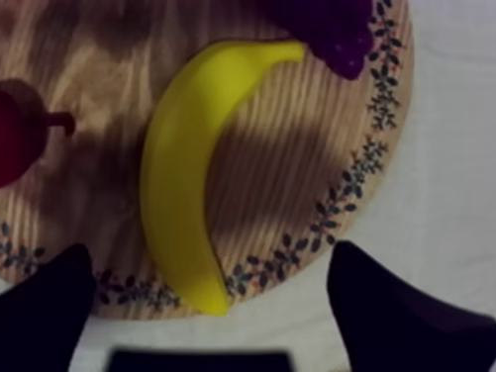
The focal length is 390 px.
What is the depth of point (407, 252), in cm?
25.1
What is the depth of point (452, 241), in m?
0.26
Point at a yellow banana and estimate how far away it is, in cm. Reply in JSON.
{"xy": [179, 168], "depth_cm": 16.8}
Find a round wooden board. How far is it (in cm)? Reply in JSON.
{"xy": [278, 168], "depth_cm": 20.9}
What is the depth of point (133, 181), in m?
0.20
